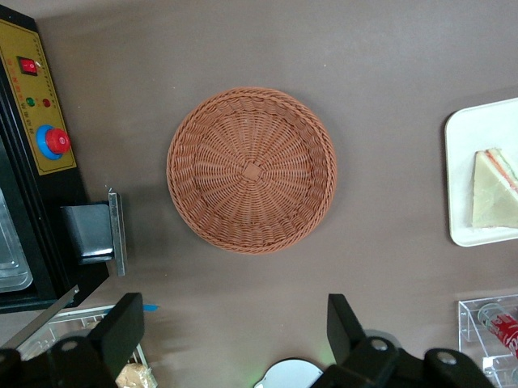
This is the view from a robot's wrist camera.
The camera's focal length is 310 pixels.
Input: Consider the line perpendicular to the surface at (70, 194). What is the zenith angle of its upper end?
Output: 86 deg
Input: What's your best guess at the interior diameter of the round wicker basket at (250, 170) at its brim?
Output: 0.27 meters
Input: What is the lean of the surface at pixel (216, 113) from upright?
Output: 34 deg
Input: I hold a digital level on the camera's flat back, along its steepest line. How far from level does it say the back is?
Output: 16 deg
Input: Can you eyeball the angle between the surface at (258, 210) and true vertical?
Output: 89 deg
